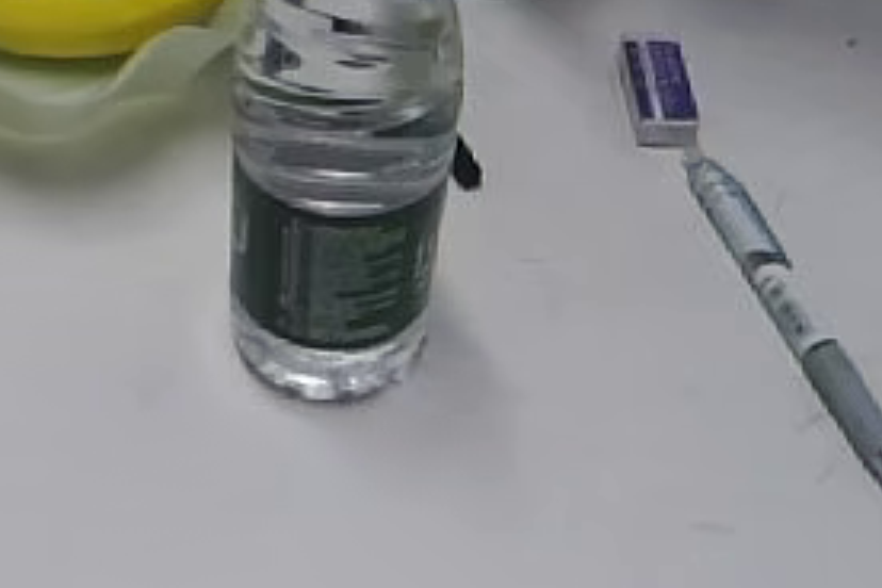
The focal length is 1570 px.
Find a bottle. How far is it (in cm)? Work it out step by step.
Position in the image: (349, 49)
Opposite edges: (234, 94), (458, 99)
Span in pixels = sqrt((458 - 234)^2 + (99 - 94)^2) = 224 px
True span ≈ 5.4 cm
Depth = focal length * true span / span in pixels = 1570 * 5.4 / 224 = 37.8 cm
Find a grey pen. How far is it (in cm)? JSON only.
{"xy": [746, 234], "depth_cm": 49.6}
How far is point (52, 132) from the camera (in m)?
0.511
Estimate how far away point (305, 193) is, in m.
0.384
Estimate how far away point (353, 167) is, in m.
0.378
